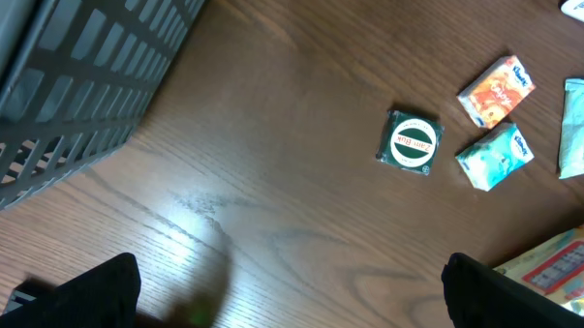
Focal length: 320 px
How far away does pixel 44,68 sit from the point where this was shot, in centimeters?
13.7
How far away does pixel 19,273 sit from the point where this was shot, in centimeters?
36.8
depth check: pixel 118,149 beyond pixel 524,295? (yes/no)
Yes.
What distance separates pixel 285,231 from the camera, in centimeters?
39.1
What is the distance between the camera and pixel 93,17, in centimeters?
15.3
